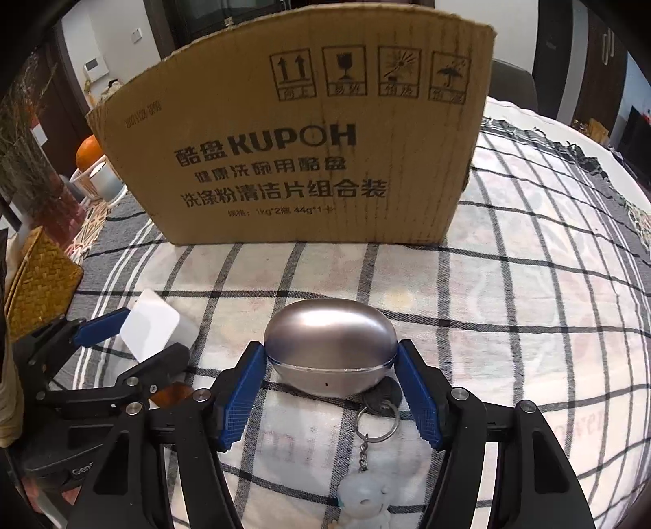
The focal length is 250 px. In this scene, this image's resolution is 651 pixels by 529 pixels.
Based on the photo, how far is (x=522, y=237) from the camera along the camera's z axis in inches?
6.57

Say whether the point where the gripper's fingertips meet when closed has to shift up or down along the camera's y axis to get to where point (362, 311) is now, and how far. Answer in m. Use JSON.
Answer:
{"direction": "up", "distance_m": 0.023}

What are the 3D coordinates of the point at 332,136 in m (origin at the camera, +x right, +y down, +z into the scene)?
(0.002, -0.067, 0.104)

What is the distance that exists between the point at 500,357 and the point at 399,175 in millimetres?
124

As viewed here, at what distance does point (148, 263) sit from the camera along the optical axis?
0.20 metres

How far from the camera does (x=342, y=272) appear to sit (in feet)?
0.55

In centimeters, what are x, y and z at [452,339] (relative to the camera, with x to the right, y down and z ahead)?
(7.4, 3.6, 13.5)

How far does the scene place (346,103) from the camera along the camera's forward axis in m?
0.09

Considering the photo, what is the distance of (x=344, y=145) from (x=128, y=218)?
311 millimetres

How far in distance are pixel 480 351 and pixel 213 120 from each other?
0.20m

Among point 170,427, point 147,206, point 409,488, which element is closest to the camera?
point 170,427

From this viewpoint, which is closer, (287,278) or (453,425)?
(453,425)

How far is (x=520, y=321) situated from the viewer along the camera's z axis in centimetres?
13.3

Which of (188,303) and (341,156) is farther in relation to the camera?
(188,303)

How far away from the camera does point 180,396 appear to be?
123 mm

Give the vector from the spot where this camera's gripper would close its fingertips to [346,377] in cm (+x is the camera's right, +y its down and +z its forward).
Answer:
(0.7, 0.8, -2.1)

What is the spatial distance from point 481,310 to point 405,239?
7.2 cm

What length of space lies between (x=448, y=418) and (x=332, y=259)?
12.8 cm

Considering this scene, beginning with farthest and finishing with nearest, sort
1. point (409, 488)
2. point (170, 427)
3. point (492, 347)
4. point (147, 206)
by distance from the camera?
1. point (147, 206)
2. point (492, 347)
3. point (409, 488)
4. point (170, 427)

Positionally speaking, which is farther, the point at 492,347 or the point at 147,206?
the point at 147,206

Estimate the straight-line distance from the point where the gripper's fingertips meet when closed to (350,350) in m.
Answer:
0.03

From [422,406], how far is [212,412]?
2.92 inches

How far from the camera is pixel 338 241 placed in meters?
0.18

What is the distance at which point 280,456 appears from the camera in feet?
0.36

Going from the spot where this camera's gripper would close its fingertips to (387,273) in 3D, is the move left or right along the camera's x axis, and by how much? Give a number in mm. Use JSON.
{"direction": "right", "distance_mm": 38}

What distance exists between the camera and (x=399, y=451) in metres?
0.11

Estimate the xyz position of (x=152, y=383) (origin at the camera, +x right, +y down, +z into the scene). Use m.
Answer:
(-0.093, 0.055, 0.100)
